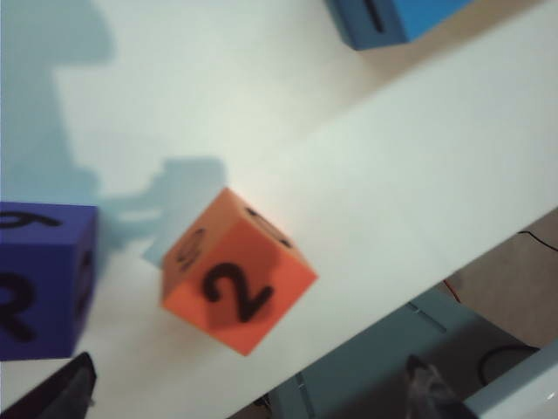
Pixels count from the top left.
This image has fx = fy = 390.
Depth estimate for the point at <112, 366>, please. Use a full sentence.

The point at <112, 366> appears at a camera distance of 22.7 cm.

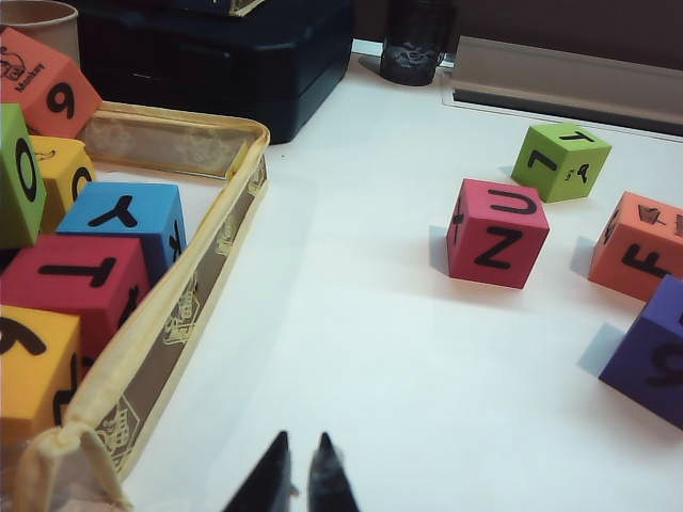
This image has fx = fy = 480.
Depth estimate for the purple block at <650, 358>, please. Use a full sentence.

The purple block at <650, 358> appears at a camera distance of 24.8 cm.

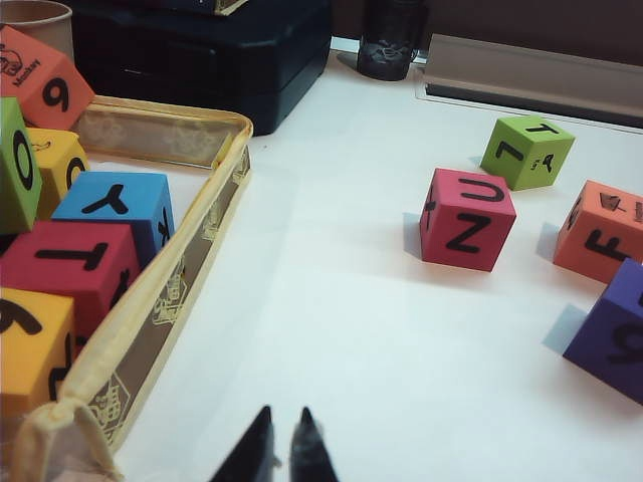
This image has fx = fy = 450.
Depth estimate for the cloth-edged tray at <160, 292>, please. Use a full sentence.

The cloth-edged tray at <160, 292> appears at a camera distance of 21.2 cm.

